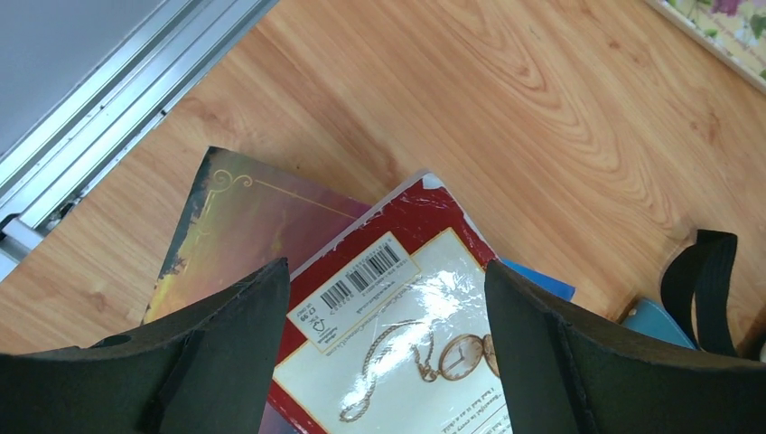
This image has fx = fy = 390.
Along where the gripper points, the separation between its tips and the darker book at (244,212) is 0.038 m.
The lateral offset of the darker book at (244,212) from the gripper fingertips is 0.068 m to the left.
